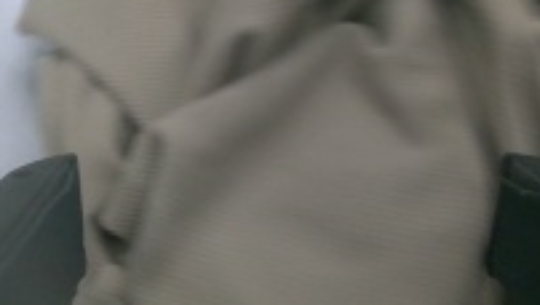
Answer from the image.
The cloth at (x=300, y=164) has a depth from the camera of 3.6 inches.
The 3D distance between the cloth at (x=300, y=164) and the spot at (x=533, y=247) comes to 1.4 inches.
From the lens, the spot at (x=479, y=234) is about 3.5 inches away.
